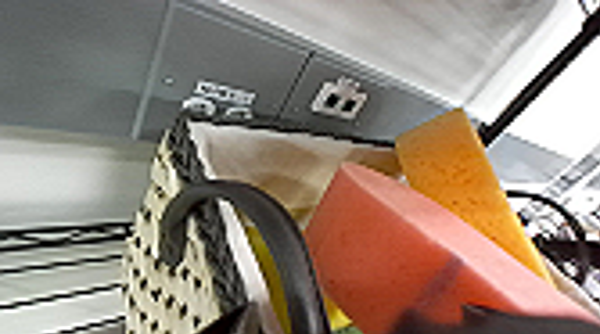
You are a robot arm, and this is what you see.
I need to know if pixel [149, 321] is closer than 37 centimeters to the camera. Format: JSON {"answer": true}
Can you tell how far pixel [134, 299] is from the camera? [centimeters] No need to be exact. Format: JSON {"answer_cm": 24}
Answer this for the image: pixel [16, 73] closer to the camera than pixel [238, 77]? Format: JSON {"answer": true}
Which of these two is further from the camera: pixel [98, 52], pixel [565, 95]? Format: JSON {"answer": "pixel [565, 95]"}
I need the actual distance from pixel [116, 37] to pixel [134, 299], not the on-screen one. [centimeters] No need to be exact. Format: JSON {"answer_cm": 19}
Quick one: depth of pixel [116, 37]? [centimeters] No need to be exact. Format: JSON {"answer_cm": 23}
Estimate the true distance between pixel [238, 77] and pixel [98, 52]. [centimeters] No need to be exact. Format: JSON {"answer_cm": 11}
